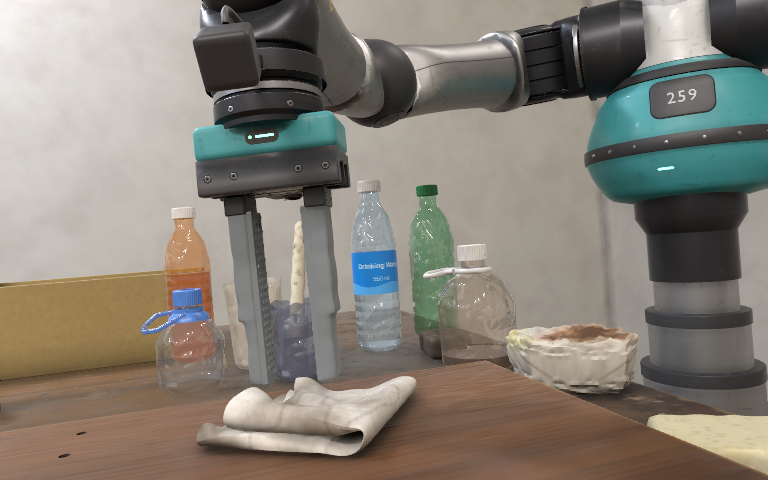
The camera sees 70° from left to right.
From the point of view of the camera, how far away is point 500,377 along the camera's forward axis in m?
0.353

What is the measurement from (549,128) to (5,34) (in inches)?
93.87

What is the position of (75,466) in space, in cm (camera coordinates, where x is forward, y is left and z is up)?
(25.4, 14.2, -10.4)

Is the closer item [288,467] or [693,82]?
[288,467]

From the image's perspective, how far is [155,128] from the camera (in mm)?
2247

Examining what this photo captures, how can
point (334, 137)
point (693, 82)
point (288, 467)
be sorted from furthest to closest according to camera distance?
point (693, 82)
point (334, 137)
point (288, 467)

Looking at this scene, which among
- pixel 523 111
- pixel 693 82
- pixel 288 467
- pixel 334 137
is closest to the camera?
pixel 288 467

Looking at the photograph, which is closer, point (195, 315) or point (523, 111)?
point (195, 315)

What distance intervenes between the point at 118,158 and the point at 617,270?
236.6cm

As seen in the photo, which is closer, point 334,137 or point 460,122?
point 334,137

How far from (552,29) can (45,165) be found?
2.076 m

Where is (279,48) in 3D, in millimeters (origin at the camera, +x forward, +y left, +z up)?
(293, 55, 102)

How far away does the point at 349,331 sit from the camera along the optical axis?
88.2 centimetres

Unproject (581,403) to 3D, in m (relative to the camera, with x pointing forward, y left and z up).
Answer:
(0.290, -0.104, -0.086)

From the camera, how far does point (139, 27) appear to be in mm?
2238

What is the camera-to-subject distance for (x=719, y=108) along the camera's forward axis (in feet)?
2.012

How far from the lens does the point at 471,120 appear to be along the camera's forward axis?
8.726ft

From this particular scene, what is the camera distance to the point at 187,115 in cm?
228.4

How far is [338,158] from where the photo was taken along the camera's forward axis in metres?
0.304

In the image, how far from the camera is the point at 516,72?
2.272 ft

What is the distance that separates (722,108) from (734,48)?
7.4cm

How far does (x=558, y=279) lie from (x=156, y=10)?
219.9 cm

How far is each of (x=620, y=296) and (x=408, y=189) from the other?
47.98 inches
